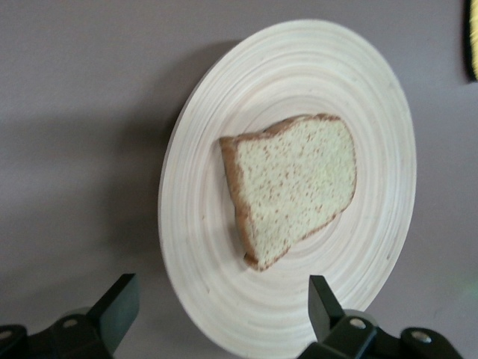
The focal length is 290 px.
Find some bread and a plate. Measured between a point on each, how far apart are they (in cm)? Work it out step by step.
Bread: pixel (291, 172), depth ≈ 25.3 cm
Plate: pixel (301, 66), depth ≈ 25.1 cm
Gap in the image plane ≈ 9.2 cm
Depth gap = 25.3 − 25.1 = 0.2 cm
Distance = √(gap in the image plane² + depth gap²) = √(9.2² + 0.2²) = 9.2 cm
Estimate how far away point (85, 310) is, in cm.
17.9
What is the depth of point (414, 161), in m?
0.336
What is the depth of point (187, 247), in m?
0.212
